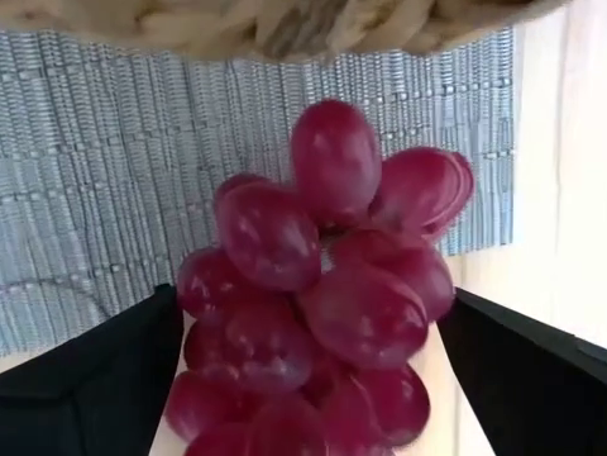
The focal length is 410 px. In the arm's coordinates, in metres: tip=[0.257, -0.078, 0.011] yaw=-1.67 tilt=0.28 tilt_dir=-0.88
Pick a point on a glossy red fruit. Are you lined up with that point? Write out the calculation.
Glossy red fruit: pixel (333, 143)
Where the gripper would land: (318, 300)
Error right in the picture ≈ -0.002 m
Error up in the picture ≈ 0.040 m
Picture right, in the arm's axes = (cos(yaw), sin(yaw)) = (cos(-1.67), sin(-1.67)) = (-0.099, -0.995)
Picture up, in the arm's axes = (-sin(yaw), cos(yaw)) = (0.995, -0.099)
Move = error right × picture right + error up × picture up = -0.002 × (-0.099, -0.995) + 0.040 × (0.995, -0.099) = (0.040, -0.002) m
Target = tip + move = (0.257, -0.078) + (0.040, -0.002) = (0.297, -0.080) m
Distance to move = √(0.040² + (-0.002)²) = 0.040 m
Lined up (within 0.02 m)? 0.040 ≥ 0.02, so no
